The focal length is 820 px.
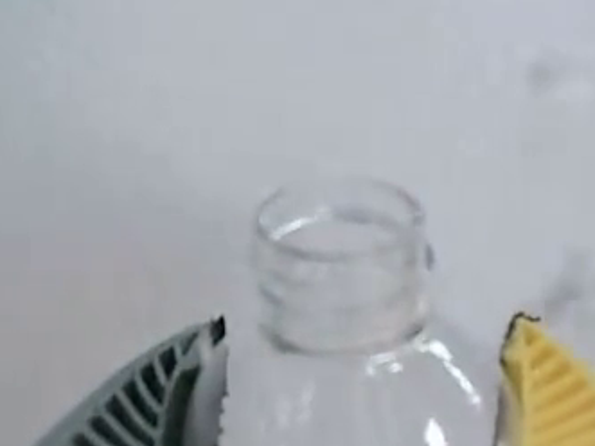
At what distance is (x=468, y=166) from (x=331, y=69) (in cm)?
5.3

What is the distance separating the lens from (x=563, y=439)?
102 mm

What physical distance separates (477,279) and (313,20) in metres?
0.099

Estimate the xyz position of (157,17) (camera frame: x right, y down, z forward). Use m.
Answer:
(-0.044, -0.065, 0.257)

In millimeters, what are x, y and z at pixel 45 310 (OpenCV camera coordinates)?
(-66, 23, 216)

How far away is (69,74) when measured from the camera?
243 mm

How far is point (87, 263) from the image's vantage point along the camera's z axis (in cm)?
22.3

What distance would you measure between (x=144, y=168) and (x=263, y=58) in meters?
0.054

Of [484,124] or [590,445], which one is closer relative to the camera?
[590,445]

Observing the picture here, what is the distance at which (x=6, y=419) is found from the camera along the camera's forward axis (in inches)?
7.99

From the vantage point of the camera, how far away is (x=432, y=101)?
261 mm

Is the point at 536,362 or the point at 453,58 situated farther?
the point at 453,58

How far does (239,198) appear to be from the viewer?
240 mm

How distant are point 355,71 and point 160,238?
8.4 cm

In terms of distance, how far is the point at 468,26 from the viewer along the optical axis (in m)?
0.275

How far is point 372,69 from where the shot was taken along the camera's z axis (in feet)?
0.864

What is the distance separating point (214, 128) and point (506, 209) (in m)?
0.092

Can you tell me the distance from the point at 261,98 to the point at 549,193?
0.094 metres

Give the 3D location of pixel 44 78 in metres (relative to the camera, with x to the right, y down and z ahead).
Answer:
(-0.075, -0.043, 0.241)

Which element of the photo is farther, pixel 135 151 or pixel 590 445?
pixel 135 151

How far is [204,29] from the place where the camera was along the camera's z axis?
0.849ft
